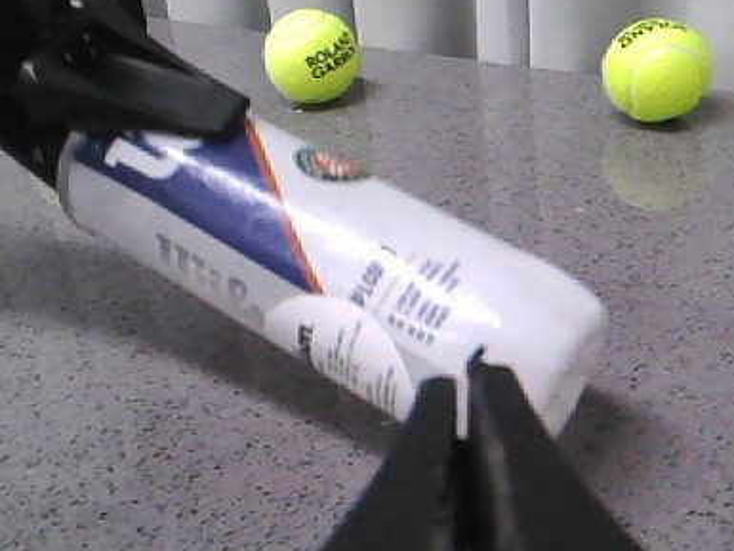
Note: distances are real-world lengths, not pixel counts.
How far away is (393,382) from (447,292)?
0.03m

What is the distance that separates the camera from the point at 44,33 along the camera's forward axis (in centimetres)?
35.7

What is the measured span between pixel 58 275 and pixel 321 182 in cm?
23.6

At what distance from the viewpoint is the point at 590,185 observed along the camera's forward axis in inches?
21.10

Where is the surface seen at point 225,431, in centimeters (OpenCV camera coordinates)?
(-5.6, 6.2, 39.3)

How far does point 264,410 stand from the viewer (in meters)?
0.40

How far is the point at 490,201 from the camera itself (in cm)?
53.4

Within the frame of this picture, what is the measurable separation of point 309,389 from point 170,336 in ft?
0.28

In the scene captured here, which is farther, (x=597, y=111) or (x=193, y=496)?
(x=597, y=111)

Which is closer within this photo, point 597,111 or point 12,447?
point 12,447

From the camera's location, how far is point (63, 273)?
518 mm

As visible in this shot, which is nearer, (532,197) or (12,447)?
(12,447)

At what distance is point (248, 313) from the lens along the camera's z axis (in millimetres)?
342

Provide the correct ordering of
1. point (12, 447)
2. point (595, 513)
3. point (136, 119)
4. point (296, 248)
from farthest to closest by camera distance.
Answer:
point (12, 447), point (136, 119), point (296, 248), point (595, 513)

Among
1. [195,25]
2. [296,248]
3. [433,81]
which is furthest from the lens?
[195,25]

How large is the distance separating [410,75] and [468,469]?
0.65m

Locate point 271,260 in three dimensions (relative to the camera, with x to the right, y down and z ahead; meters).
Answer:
(-0.032, -0.005, 0.326)

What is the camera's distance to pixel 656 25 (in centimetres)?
57.2

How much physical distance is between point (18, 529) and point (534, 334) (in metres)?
0.20

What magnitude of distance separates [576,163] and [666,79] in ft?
0.26

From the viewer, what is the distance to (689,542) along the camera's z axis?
1.035 feet

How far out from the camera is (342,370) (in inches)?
12.68

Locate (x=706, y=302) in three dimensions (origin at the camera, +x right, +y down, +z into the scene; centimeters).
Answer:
(15.6, 1.3, 42.5)
